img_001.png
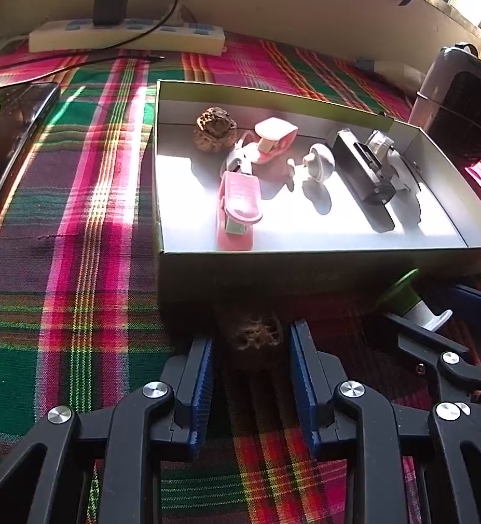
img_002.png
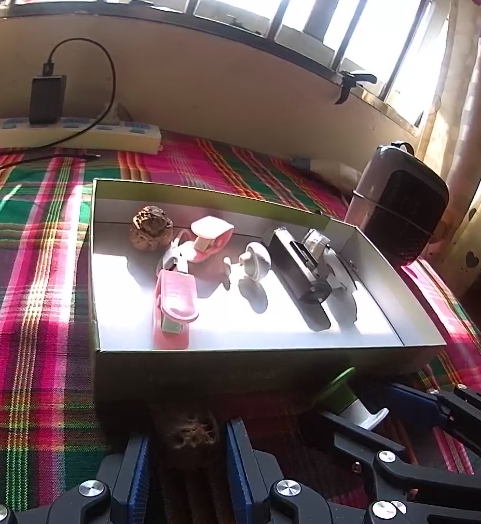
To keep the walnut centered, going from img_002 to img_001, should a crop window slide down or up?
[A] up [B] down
A
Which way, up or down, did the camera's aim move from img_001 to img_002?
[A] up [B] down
A
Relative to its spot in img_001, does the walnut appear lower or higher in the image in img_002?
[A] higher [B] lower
B
